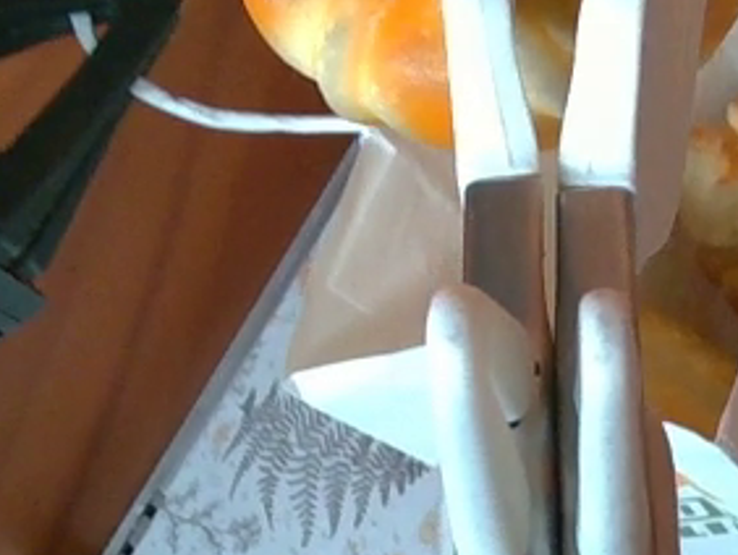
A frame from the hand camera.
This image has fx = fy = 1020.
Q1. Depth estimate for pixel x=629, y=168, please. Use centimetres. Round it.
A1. Somewhere near 11 cm.

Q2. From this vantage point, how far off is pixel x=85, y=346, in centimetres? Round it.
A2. Estimated at 69 cm.

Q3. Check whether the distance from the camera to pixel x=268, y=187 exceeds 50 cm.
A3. yes

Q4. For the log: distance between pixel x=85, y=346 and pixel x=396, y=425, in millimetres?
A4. About 480 mm apart.

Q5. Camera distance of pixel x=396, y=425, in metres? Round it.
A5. It's 0.24 m away.

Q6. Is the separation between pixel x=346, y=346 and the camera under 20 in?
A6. yes

